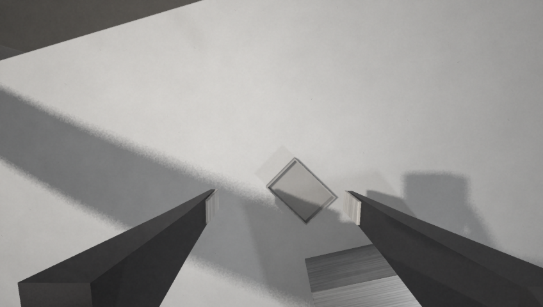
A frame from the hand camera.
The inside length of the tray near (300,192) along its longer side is 0.070 m.
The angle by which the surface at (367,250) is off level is 90°.
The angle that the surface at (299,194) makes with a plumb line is 90°.
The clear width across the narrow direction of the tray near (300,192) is 0.050 m.
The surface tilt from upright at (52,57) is 90°.
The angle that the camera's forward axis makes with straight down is 8°.
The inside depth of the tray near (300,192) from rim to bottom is 0.009 m.
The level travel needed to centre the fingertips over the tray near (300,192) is 0.035 m.
